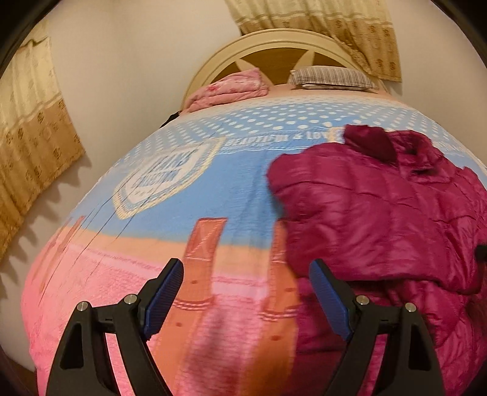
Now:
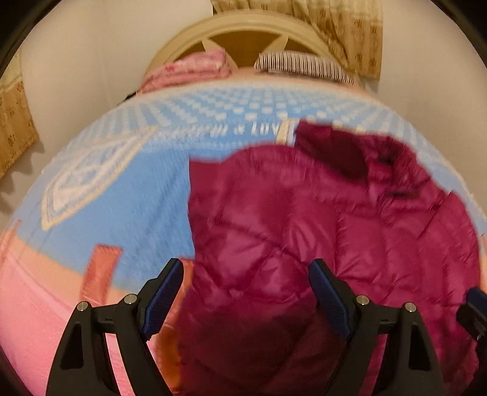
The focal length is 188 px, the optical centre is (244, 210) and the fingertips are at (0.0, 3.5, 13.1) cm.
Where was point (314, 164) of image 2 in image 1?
[361, 156]
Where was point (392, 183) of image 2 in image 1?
[417, 165]
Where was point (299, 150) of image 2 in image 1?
[348, 147]
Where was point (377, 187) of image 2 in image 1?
[406, 169]
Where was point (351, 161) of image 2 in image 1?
[385, 151]
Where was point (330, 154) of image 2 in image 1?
[370, 148]
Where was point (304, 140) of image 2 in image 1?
[350, 140]
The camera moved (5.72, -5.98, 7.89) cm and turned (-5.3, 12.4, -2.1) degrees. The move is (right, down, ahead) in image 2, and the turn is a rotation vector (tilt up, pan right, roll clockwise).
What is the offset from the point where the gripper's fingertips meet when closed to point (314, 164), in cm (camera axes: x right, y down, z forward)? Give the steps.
In image 1: (361, 156)
Lens distortion: too large to triangulate
Depth by eye: about 22.4 cm
Right of the camera: about 9.0 cm
Down from the camera: about -5.9 cm
Offset = (right, down, depth) - fingertips = (9.0, -5.9, 22.4) - (0.0, 3.5, 13.1) = (9.0, -9.4, 9.3) cm
Would the fingertips close on that exact spot? no
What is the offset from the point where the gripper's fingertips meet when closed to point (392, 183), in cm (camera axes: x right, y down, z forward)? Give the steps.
In image 1: (417, 165)
Lens distortion: too large to triangulate
Depth by eye: about 21.4 cm
Right of the camera: about 22.2 cm
Down from the camera: about -4.0 cm
Offset = (right, down, depth) - fingertips = (22.2, -4.0, 21.4) - (0.0, 3.5, 13.1) = (22.2, -7.5, 8.3) cm
Would the fingertips close on that exact spot? no
